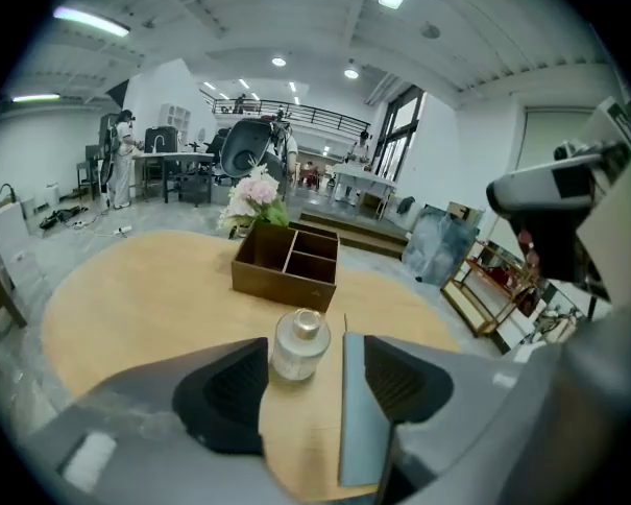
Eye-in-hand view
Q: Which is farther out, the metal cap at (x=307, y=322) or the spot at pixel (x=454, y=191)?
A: the spot at pixel (x=454, y=191)
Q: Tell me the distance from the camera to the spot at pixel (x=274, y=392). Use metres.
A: ~0.15 m
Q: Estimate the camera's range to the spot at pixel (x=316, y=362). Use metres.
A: ~0.16 m
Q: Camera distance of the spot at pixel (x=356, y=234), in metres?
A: ~2.05 m
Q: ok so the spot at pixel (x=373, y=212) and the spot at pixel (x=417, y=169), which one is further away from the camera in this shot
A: the spot at pixel (x=373, y=212)
